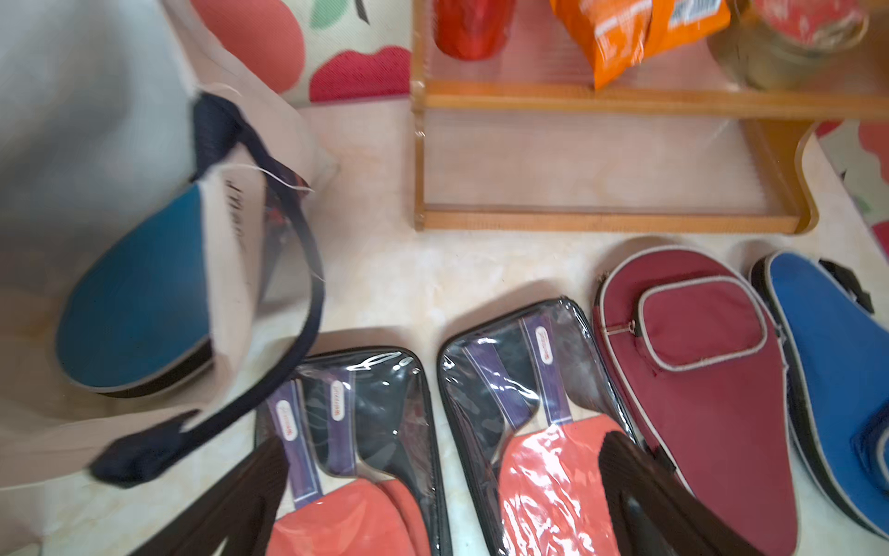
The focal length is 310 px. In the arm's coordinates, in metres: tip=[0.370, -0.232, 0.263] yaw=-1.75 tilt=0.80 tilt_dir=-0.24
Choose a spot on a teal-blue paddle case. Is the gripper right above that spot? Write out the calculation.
Teal-blue paddle case: pixel (139, 298)
Spot straight below the gripper: (425, 405)
Gap right in the image ≈ -0.274 m
Gap up in the image ≈ 0.091 m
Image right, in the arm's axes = (cos(yaw), sin(yaw)) = (cos(-1.75), sin(-1.75)) = (-0.178, -0.984)
Image up, in the arm's axes = (-sin(yaw), cos(yaw)) = (0.984, -0.178)
Move = gap right × image right + gap up × image up = -0.274 × (-0.178, -0.984) + 0.091 × (0.984, -0.178) = (0.138, 0.253) m
Goal = tip + move = (0.370, -0.232) + (0.138, 0.253) = (0.508, 0.021) m
Length of the move = √(0.138² + 0.253²) = 0.288 m
Lined up (within 0.02 m)? 0.288 ≥ 0.02, so no
